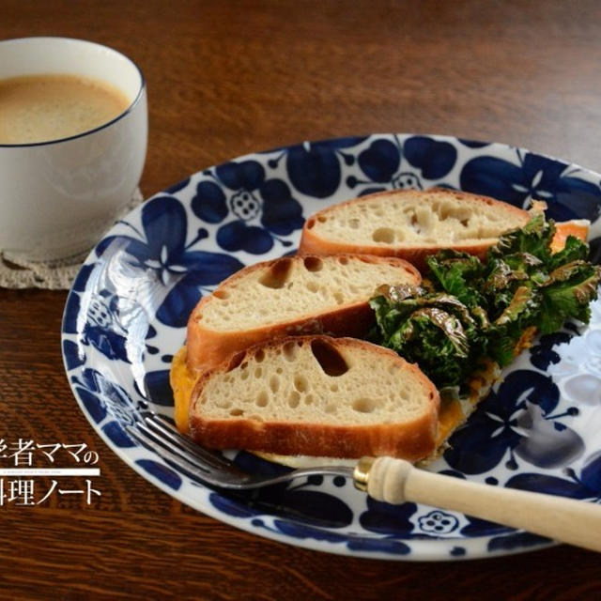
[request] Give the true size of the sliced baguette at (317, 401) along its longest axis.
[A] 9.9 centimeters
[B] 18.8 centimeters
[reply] [A]
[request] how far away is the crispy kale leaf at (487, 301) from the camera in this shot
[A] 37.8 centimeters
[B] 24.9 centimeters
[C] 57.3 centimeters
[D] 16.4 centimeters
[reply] [C]
